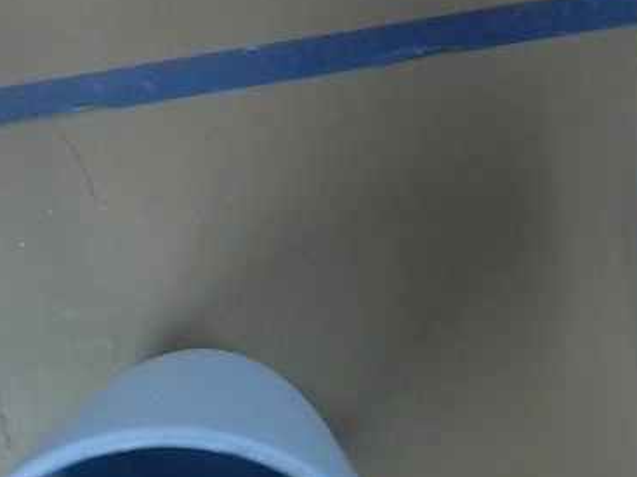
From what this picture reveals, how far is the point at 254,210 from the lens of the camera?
0.21 metres

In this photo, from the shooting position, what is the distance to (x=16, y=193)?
0.690 feet

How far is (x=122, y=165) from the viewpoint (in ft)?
0.69

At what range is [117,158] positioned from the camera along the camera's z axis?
0.21 metres

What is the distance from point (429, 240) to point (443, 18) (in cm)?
5.7

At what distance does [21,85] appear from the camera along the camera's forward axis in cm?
20.8

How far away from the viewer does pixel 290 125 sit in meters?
0.21

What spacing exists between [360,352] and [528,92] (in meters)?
0.08

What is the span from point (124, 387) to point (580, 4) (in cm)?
15.0

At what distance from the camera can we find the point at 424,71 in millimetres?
215

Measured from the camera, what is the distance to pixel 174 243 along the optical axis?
21.4cm

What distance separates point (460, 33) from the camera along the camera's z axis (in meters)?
0.21

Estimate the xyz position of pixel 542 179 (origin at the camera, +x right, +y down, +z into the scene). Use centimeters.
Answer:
(5.9, -1.5, 22.0)

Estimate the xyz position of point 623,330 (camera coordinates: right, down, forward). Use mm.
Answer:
(84, 26, 226)

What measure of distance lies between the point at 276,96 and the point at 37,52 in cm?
6.2

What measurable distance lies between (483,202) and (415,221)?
0.061 feet

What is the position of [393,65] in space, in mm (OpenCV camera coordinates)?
(19, -45, 214)

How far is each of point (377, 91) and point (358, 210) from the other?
0.03m
